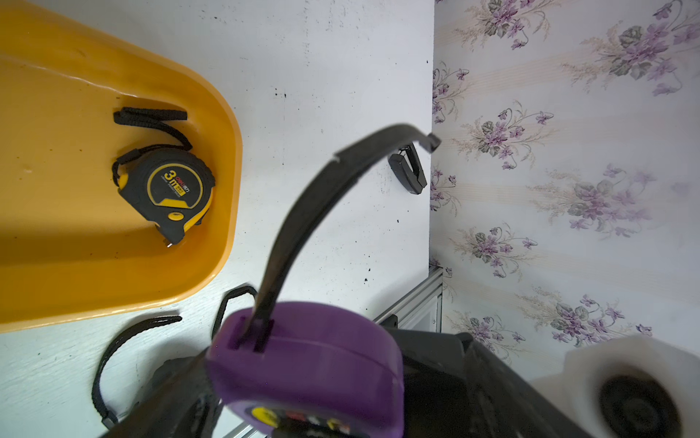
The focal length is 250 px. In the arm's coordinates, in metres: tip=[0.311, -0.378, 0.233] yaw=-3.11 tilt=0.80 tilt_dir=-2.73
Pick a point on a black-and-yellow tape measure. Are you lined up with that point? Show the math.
Black-and-yellow tape measure: at (167, 190)
Where the gripper would land if it went straight down: (211, 249)
Error right in the picture: about -0.023 m
Error up in the picture: about 0.049 m
Picture right, in the arm's axes = (cos(yaw), sin(yaw)) = (cos(-3.11), sin(-3.11)) = (-1.000, -0.032)
Picture up, in the arm's axes = (-sin(yaw), cos(yaw)) = (0.032, -1.000)
Move = error right * picture right + error up * picture up = -0.023 * (-1.000, -0.032) + 0.049 * (0.032, -1.000) = (0.025, -0.048) m
Goal = tip + move = (0.311, -0.378) + (0.025, -0.048) = (0.336, -0.426) m
Distance to move = sqrt(0.025^2 + (-0.048)^2) = 0.054 m
Lined up (within 0.02 m)? 0.054 >= 0.02, so no
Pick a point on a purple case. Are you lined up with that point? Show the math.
Purple case: at (310, 364)
Where the gripper would land if it went straight down: (211, 249)
Error right in the picture: about -0.019 m (measured in the arm's xy plane; from this camera angle, the point appears right of the landing spot)
Error up in the picture: about 0.010 m (measured in the arm's xy plane; from this camera angle, the point appears below the landing spot)
Picture right, in the arm's axes = (cos(yaw), sin(yaw)) = (cos(-3.11), sin(-3.11)) = (-1.000, -0.032)
Picture up, in the arm's axes = (-sin(yaw), cos(yaw)) = (0.032, -1.000)
Move = error right * picture right + error up * picture up = -0.019 * (-1.000, -0.032) + 0.010 * (0.032, -1.000) = (0.019, -0.009) m
Goal = tip + move = (0.311, -0.378) + (0.019, -0.009) = (0.330, -0.387) m
Distance to move = sqrt(0.019^2 + (-0.009)^2) = 0.021 m
Lined up (within 0.02 m)? 0.021 >= 0.02, so no
